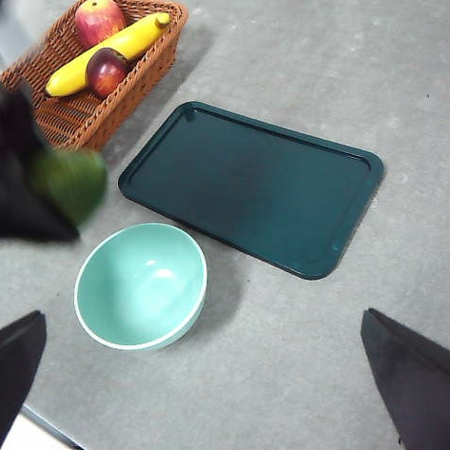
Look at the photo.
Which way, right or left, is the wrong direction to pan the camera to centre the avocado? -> right
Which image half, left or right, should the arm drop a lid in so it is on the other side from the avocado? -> right
